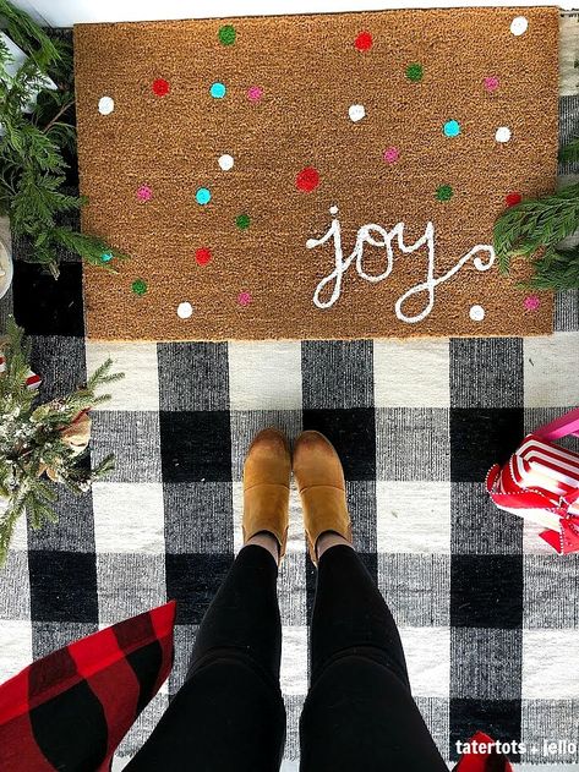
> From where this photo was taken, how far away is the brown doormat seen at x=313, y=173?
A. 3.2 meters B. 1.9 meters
B.
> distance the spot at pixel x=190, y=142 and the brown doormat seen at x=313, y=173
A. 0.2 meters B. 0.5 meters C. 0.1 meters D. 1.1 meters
A.
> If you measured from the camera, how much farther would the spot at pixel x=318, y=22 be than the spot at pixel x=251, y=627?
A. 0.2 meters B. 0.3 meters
B.
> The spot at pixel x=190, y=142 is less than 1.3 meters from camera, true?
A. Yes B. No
B.
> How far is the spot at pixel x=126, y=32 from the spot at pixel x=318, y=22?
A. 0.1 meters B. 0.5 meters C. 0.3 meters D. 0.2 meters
C.
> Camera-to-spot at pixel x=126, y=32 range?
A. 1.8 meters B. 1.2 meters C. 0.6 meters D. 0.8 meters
A.
